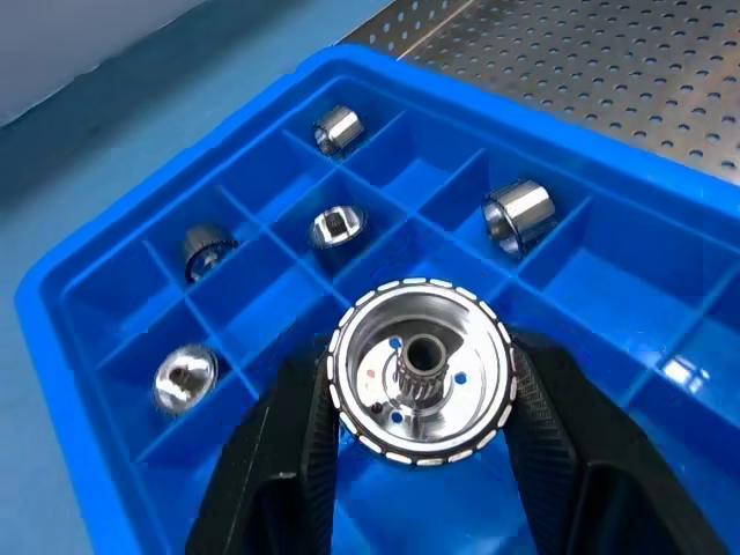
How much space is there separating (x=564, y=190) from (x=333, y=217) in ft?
0.367

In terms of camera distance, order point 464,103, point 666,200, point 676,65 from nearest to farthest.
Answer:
point 666,200, point 464,103, point 676,65

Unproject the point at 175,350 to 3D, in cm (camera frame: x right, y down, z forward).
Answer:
(-9.6, 3.4, 22.3)

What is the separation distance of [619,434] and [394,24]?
0.445 m

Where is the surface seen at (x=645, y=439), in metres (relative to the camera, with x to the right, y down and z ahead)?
(0.040, 0.023, 0.066)

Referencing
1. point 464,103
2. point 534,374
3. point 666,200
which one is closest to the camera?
point 534,374

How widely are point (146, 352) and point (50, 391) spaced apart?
42 mm

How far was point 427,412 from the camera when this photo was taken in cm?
8.8

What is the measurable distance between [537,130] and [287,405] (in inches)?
6.68

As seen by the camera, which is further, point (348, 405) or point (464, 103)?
point (464, 103)

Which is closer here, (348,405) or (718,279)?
(348,405)

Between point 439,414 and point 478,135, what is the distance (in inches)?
6.61

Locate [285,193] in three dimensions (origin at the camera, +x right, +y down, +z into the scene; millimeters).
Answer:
(-54, -55, 284)

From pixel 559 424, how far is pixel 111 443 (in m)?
0.161

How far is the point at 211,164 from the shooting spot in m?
0.245

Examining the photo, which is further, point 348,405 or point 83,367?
point 83,367

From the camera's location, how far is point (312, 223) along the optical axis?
0.242 m

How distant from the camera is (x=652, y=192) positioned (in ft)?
0.555

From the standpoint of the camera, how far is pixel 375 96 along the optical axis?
0.261 meters

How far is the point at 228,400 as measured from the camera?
0.189 m

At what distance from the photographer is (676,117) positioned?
11.37 inches

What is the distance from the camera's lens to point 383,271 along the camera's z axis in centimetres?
22.5

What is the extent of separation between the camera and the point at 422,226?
21.2 centimetres
